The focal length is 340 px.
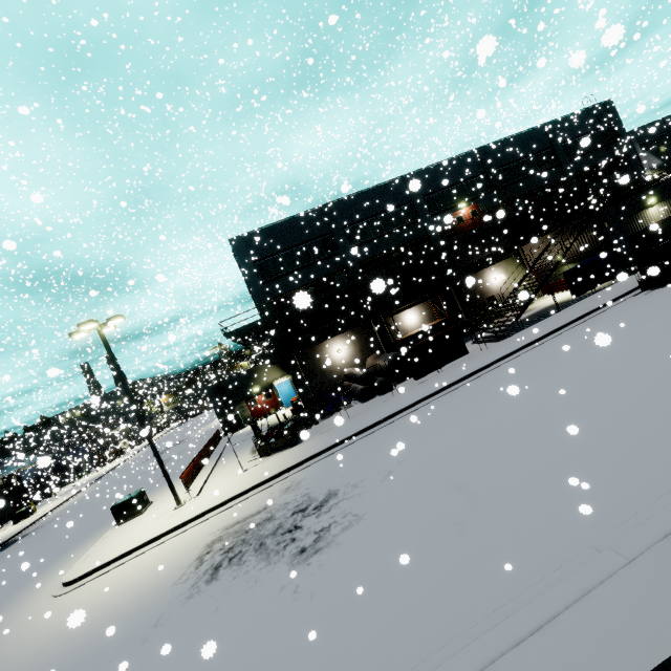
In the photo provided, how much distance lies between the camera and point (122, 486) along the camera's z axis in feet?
102

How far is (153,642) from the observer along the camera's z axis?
8.17 meters

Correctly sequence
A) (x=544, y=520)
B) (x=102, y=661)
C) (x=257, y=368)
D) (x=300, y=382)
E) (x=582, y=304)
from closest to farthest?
(x=544, y=520)
(x=102, y=661)
(x=582, y=304)
(x=300, y=382)
(x=257, y=368)

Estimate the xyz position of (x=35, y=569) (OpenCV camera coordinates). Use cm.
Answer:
(-1619, 1263, 1808)

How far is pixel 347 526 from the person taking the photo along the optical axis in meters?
9.32

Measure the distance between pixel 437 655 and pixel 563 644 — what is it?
5.76 feet

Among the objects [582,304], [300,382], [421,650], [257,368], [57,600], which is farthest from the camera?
[257,368]

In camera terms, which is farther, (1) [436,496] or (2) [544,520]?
(1) [436,496]

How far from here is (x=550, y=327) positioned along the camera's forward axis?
19016mm

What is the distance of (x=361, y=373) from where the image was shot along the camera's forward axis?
22453 mm

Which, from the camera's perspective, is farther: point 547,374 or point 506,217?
point 506,217

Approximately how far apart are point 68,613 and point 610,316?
2622 cm

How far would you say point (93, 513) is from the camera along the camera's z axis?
2552 cm

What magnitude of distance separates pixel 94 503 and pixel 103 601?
2269 cm

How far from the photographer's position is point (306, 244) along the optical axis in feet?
91.7

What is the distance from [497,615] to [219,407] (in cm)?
3147

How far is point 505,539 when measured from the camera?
657 cm

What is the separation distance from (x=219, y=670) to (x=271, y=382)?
28.3m

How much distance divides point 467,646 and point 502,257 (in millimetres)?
30144

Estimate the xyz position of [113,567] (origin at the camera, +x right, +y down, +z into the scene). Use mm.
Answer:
(-8964, 9388, 13562)

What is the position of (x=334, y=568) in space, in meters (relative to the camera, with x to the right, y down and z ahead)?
(-0.01, 5.48, 7.89)

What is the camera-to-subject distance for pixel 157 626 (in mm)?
8695

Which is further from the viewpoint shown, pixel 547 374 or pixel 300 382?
pixel 300 382
